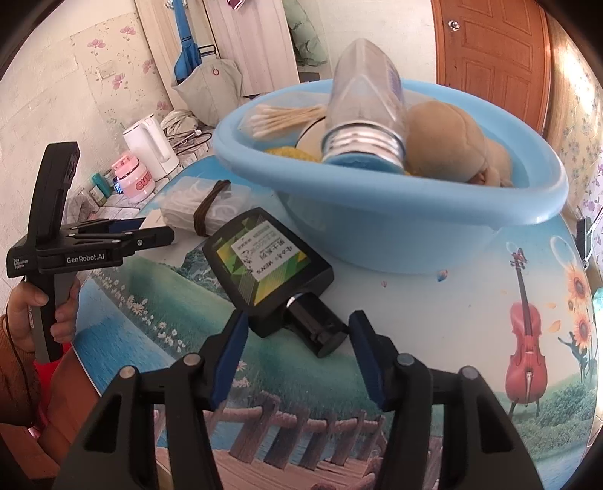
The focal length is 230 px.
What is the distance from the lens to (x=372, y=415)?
0.096m

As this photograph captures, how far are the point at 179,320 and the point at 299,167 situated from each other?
147 millimetres

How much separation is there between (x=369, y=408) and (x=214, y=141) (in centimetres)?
16.9

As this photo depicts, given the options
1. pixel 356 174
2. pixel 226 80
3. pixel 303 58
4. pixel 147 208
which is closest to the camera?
pixel 356 174

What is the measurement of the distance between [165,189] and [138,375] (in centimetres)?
33.6

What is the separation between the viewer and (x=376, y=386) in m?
0.069

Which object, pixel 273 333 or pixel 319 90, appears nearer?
pixel 273 333

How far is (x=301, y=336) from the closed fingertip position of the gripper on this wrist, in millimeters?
13

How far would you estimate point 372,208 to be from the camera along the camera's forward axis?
2.46 inches

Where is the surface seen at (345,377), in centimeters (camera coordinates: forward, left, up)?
(11.3, -2.6, -6.8)

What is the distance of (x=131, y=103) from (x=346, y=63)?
1.208 meters

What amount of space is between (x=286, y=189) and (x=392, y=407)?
8.3 cm

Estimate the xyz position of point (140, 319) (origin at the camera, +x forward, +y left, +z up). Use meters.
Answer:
(0.161, 0.137, -0.056)

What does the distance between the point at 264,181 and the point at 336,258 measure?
9.9cm

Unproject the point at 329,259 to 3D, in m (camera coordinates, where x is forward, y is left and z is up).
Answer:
(0.166, -0.022, -0.004)

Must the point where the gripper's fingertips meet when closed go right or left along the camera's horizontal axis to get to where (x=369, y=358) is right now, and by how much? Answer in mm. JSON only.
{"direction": "right", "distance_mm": 27}

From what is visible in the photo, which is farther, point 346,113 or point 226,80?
point 226,80

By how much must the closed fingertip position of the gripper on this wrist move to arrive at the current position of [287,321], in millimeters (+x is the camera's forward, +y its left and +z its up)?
(-3, 7, -1)

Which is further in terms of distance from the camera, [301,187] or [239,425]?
[239,425]

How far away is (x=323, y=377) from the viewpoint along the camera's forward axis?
11.5 centimetres

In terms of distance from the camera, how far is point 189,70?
64.2cm

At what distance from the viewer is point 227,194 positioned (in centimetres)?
19.9

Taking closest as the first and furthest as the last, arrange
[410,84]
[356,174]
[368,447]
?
[356,174] < [368,447] < [410,84]

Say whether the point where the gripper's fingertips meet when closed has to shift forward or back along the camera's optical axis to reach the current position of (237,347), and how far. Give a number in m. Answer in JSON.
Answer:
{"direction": "back", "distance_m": 0.034}

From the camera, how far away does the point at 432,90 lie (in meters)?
0.176

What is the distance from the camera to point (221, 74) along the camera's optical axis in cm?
68.6

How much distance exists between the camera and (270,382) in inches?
4.64
